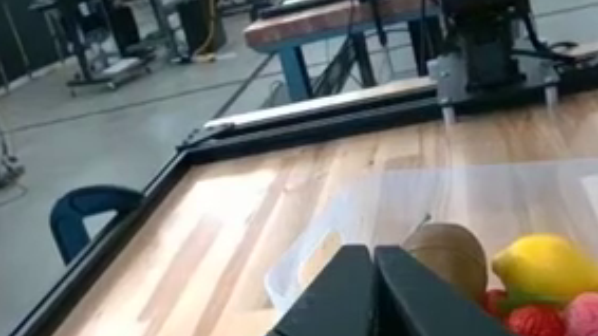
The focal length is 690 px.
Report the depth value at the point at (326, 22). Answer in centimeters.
Around 176.9 centimeters.
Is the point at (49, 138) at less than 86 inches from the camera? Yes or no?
No.
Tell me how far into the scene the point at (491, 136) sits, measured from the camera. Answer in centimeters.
Around 69.2 centimeters.
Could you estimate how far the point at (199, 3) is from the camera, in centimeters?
Around 483.2 centimeters.
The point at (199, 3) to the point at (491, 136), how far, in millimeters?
Around 4383 millimeters.
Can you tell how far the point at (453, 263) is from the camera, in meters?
Around 0.353 meters.
